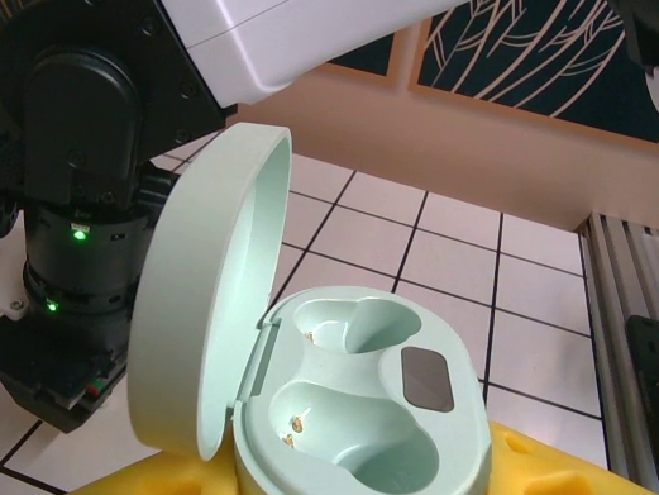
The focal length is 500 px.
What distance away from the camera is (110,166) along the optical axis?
7.01 inches

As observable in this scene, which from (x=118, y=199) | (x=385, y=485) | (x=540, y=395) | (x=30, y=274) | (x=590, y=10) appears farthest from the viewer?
(x=590, y=10)

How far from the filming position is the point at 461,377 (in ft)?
0.279

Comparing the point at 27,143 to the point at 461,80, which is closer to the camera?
the point at 27,143

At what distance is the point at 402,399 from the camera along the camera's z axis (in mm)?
78

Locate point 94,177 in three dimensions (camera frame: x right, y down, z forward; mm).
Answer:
(-85, -25, 184)

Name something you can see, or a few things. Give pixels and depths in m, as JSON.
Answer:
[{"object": "mint green charging case", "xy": [373, 439], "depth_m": 0.077}]

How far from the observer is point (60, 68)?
0.511 ft

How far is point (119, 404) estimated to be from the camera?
0.360m

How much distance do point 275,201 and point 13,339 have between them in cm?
23.3

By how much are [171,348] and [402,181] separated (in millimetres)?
700

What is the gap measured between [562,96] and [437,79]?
6.12 inches

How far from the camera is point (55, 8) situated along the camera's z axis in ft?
0.513

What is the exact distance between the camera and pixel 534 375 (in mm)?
430

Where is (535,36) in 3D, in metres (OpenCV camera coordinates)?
(0.242, -0.248, 0.588)

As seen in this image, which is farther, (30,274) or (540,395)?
(540,395)

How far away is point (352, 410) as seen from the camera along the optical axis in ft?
0.259

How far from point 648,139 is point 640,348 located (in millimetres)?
294
